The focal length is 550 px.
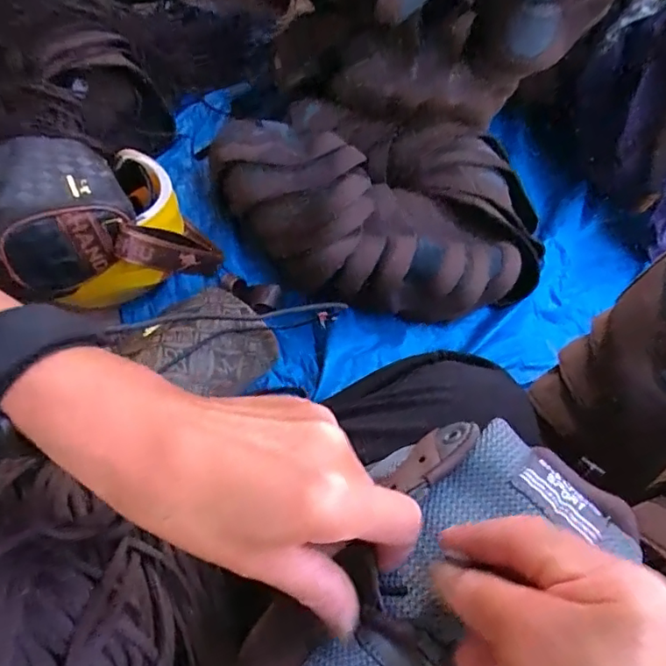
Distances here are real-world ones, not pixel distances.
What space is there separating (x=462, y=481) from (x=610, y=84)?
92.7 centimetres

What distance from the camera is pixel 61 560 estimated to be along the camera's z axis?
0.254 metres

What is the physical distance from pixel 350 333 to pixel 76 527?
0.549 m

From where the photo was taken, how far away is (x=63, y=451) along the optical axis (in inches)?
7.17

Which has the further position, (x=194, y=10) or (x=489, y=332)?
(x=194, y=10)

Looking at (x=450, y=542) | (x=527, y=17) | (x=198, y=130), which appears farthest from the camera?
(x=198, y=130)

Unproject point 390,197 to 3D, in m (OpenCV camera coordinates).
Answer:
(0.085, -0.200, 0.810)

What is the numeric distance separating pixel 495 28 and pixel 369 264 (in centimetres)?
37.2

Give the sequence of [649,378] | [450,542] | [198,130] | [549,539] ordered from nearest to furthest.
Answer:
[549,539], [450,542], [649,378], [198,130]

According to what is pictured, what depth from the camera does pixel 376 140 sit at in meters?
0.854

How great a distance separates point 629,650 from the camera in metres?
0.145

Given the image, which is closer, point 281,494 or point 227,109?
point 281,494

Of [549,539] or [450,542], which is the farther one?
[450,542]

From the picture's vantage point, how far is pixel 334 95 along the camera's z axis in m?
0.844

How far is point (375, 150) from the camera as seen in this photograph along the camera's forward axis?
852mm

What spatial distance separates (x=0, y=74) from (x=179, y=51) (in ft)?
1.261

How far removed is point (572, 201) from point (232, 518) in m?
0.972

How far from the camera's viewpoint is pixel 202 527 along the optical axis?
0.596 feet

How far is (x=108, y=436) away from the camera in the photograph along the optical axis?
0.602 feet

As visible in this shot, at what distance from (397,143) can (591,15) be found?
0.303m

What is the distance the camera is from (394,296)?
2.526 ft

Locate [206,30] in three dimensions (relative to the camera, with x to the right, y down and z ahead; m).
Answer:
(-0.260, -0.622, 1.129)

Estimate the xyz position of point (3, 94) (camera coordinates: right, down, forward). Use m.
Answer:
(-0.569, -0.412, 0.948)
